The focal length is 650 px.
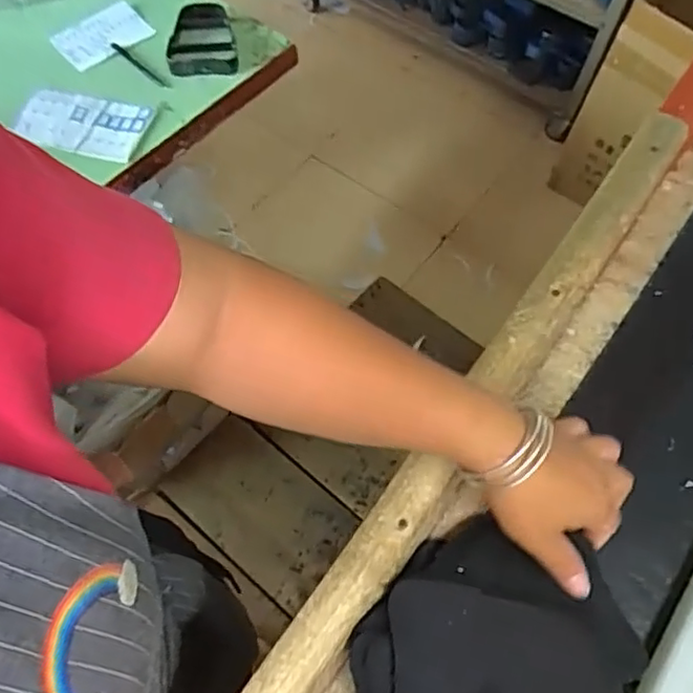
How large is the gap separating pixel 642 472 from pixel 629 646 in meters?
0.140

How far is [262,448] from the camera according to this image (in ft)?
4.637

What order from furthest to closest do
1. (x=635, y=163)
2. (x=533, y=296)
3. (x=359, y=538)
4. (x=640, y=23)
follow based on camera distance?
(x=640, y=23)
(x=635, y=163)
(x=533, y=296)
(x=359, y=538)

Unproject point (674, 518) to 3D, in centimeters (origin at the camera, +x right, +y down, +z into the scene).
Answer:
(25.4, 13.3, 50.5)

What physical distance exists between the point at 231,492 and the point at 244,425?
0.151 m

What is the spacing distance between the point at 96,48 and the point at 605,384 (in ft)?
3.054

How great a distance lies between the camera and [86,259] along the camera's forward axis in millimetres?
271

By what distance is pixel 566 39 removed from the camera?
1.798 meters

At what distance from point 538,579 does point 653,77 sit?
4.905 feet

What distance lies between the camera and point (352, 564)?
427 mm

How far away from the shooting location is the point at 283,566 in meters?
1.303

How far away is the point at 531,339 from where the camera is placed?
51.7cm

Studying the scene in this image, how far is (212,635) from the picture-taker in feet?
1.872

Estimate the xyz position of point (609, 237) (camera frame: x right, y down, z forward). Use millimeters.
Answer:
(224, -93, 558)

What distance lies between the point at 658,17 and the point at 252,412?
1.495m

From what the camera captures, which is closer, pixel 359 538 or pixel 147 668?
pixel 147 668

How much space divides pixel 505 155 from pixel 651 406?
5.416 feet

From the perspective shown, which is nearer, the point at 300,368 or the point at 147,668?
the point at 147,668

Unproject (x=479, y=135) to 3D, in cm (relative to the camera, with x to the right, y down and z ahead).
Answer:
(42.0, -66.5, 207.1)

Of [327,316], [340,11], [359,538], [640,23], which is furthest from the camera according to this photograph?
[340,11]

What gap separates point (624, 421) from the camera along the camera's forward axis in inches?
21.01

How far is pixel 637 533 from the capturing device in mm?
496

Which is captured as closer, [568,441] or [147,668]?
[147,668]
